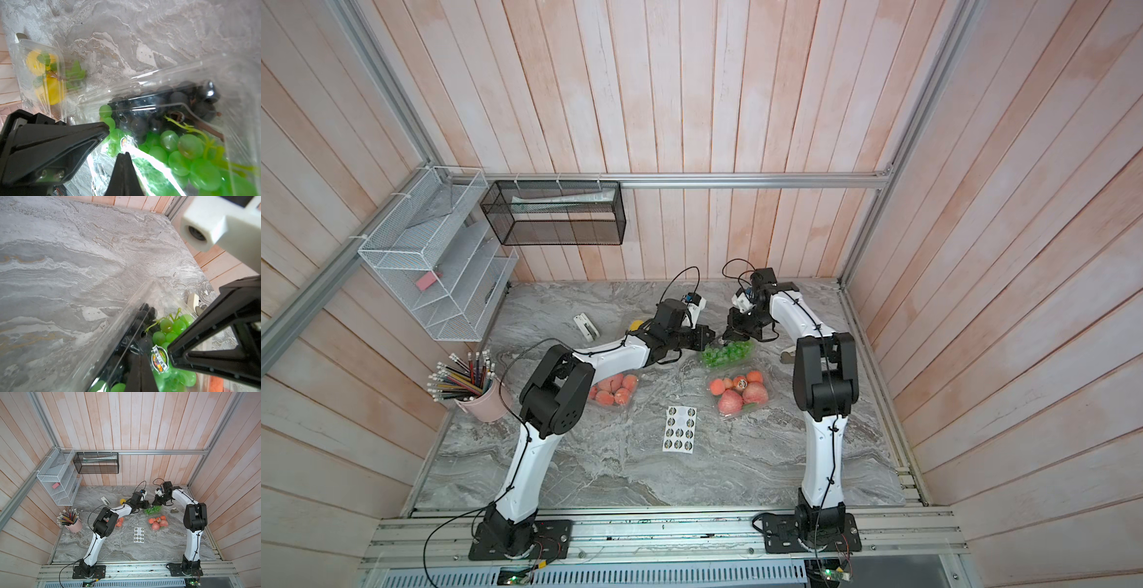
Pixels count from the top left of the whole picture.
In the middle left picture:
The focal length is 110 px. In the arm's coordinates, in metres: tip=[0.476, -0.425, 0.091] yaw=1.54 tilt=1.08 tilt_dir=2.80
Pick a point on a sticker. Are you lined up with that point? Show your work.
Sticker: pixel (160, 359)
Spot straight below the gripper: (129, 359)
Error right in the picture ~ 0.026 m
Error up in the picture ~ 0.000 m
Picture right, in the arm's axes = (cos(yaw), sin(yaw)) = (cos(1.54), sin(1.54)) = (0.031, 1.000)
Picture up, in the arm's axes = (-sin(yaw), cos(yaw)) = (-1.000, 0.031)
Move = error right * picture right + error up * picture up = 0.026 * (0.031, 1.000) + 0.000 * (-1.000, 0.031) = (0.001, 0.026) m
New position = tip + move = (0.476, -0.425) + (0.001, 0.026) = (0.477, -0.399) m
Length of the move = sqrt(0.001**2 + 0.026**2) = 0.026 m
Lined up (within 0.02 m)? 0.026 >= 0.02, so no
